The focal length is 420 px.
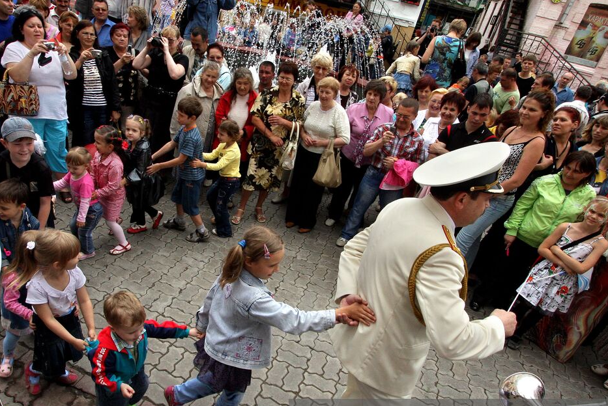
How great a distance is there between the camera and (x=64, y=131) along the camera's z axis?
4.86 metres

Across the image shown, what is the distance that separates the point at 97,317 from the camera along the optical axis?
3732 millimetres

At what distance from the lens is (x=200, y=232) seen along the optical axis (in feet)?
17.2

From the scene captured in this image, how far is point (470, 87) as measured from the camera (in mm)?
8050

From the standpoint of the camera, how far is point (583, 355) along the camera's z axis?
515 centimetres

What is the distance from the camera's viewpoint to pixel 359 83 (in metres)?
11.1

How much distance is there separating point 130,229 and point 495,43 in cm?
2005

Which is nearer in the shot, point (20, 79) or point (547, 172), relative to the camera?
point (20, 79)

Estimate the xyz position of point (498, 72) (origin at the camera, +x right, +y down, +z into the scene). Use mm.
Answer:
(3992, -2692, 9431)

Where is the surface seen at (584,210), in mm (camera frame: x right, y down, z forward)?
(2820, 97, 4622)

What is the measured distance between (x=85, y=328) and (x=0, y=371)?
721mm

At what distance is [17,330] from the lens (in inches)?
114

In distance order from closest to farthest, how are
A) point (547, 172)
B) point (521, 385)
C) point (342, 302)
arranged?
point (521, 385) → point (342, 302) → point (547, 172)

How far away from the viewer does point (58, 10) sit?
7701mm

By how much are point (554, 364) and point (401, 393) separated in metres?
3.23

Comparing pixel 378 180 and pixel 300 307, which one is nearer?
pixel 300 307

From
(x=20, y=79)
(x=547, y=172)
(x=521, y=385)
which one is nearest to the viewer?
(x=521, y=385)

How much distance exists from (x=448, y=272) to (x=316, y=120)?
382 cm

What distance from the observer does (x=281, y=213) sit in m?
6.55

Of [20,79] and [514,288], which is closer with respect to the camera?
[20,79]

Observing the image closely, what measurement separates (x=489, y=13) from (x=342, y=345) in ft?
84.1

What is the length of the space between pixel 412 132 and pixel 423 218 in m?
3.42

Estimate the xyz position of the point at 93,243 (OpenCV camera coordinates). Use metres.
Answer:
(-2.50, 0.49, 4.66)
